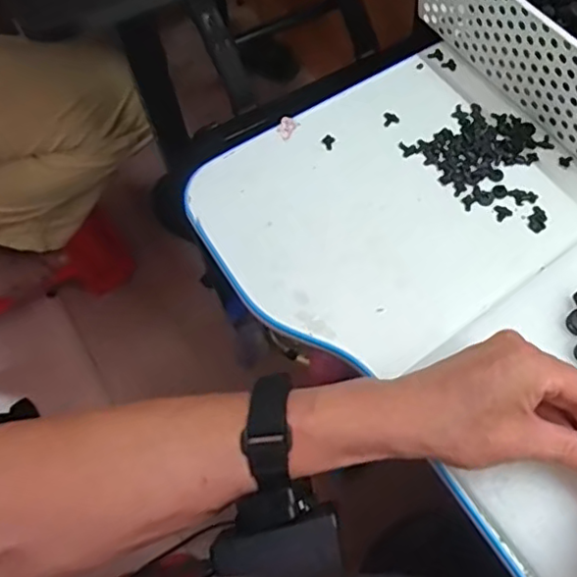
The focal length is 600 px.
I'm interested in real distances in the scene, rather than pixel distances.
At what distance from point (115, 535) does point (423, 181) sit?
322 mm

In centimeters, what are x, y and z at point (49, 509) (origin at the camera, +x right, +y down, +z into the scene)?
(-11.9, 10.9, 34.8)

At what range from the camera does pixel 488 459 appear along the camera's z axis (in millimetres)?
350

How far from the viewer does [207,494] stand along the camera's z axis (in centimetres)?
36.4

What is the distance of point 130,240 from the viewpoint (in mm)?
1136

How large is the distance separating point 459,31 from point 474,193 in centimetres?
17.2

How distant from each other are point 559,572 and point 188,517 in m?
0.21

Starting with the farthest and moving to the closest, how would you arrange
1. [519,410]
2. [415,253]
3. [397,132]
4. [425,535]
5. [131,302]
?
[131,302] → [425,535] → [397,132] → [415,253] → [519,410]

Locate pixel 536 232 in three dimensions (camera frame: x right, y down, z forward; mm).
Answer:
(197, -44, 456)

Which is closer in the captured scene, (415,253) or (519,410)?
(519,410)

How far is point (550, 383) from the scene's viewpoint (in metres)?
0.33

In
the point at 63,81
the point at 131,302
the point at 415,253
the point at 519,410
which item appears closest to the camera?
the point at 519,410

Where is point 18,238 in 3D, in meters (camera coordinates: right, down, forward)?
(-0.380, -0.077, 0.915)

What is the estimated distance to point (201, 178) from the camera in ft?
1.66

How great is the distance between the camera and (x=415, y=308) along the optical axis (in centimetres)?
44.2

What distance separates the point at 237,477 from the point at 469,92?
1.234ft

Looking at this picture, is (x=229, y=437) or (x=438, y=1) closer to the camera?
(x=229, y=437)

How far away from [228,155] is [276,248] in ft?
0.34

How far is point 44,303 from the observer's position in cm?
118.4

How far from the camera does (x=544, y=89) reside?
0.46 m

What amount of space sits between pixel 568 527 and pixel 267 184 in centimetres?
32.0

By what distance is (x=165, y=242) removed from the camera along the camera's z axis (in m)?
1.13

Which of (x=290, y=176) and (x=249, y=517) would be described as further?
(x=290, y=176)
